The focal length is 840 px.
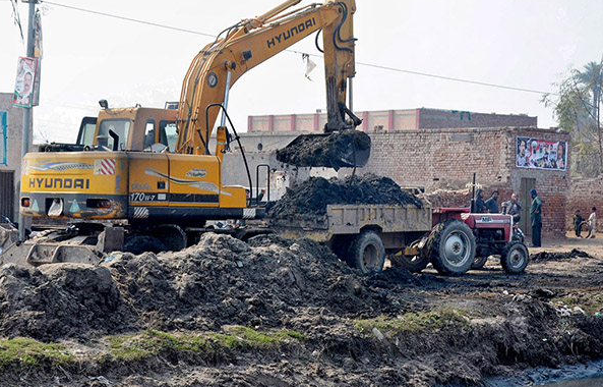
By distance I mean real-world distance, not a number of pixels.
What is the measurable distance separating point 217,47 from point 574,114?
1582 inches

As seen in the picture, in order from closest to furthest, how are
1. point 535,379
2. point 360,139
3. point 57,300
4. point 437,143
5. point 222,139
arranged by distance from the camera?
point 57,300, point 535,379, point 222,139, point 360,139, point 437,143

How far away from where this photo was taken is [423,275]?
17.6m

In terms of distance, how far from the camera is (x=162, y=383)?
8503 millimetres

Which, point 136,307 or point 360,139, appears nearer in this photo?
point 136,307

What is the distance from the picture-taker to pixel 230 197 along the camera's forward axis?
1378 centimetres

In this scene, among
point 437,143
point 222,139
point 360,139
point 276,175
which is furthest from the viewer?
point 437,143

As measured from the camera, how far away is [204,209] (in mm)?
13400

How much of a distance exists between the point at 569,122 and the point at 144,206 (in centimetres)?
4337

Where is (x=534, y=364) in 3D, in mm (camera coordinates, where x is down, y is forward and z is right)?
(2387, 11858, 3263)

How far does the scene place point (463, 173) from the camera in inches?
1227

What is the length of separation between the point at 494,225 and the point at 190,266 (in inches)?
420

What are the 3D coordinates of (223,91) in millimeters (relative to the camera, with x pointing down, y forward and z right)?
(-1778, 14642, -1362)

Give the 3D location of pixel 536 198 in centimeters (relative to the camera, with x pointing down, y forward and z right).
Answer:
(14, 2509, 697)

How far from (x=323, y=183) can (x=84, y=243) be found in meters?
5.54

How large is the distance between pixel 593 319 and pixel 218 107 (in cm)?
699

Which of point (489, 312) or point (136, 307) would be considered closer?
point (136, 307)

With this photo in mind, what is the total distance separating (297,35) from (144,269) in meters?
7.59

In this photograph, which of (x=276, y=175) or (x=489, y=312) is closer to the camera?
(x=489, y=312)

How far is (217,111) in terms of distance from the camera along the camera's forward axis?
46.8ft

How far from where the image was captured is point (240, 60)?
1533 centimetres

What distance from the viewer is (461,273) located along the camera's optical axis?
1834 cm

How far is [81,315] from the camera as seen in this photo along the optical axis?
30.8 feet
